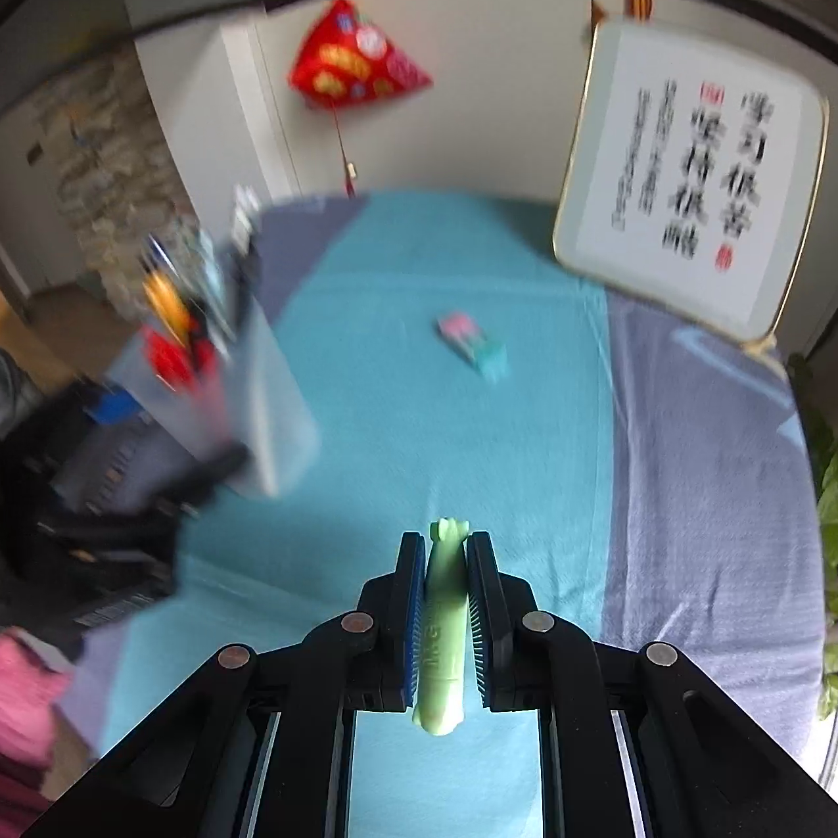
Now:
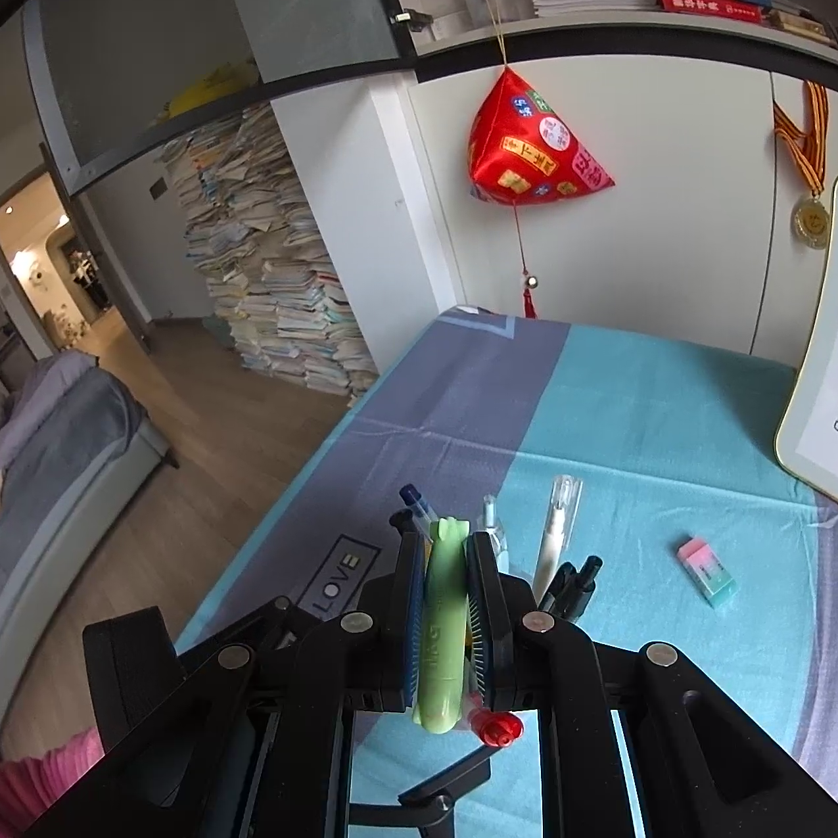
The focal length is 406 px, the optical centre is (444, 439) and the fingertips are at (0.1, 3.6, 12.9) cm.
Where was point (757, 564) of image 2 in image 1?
[532, 335]
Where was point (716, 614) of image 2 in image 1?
[485, 379]
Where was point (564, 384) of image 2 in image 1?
[357, 234]
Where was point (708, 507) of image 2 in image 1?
[477, 296]
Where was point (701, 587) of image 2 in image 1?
[464, 353]
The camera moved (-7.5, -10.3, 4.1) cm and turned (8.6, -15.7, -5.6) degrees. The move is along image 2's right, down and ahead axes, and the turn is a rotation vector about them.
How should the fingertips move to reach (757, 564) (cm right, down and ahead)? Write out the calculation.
Same point in image 1: (532, 335)
Lens distortion: too large to triangulate
Depth by eye ~ 19.9 cm
Right of the camera ~ 20.6 cm
Down from the camera ~ 8.3 cm
From the fingertips = (right, down, depth) - fingertips = (20.6, 8.3, 19.9) - (0.1, 3.6, 12.9) = (20.5, 4.7, 7.0) cm
If I closed now, would that point be between the fingertips? no
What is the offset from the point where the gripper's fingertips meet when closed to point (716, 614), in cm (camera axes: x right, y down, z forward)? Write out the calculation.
Same point in image 1: (485, 379)
Lens distortion: too large to triangulate
Depth by eye ~ 18.9 cm
Right of the camera ~ 16.6 cm
Down from the camera ~ 10.7 cm
From the fingertips = (right, down, depth) - fingertips = (16.6, 10.7, 18.9) - (0.1, 3.6, 12.9) = (16.5, 7.1, 6.0) cm
If I closed now, would that point be between the fingertips? no
